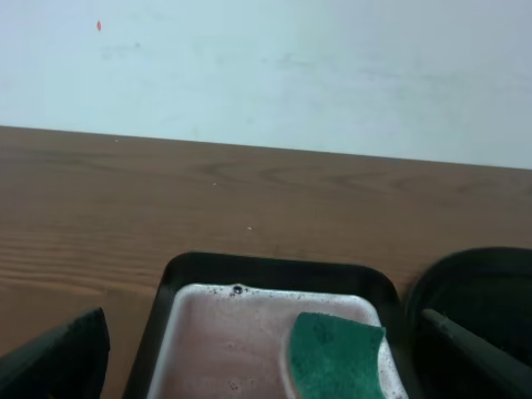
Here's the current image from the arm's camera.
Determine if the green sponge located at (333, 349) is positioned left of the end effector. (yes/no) No.
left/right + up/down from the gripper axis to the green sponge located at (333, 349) Right by 0.050 meters, down by 0.128 meters.
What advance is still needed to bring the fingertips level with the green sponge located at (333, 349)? 0.105 meters.
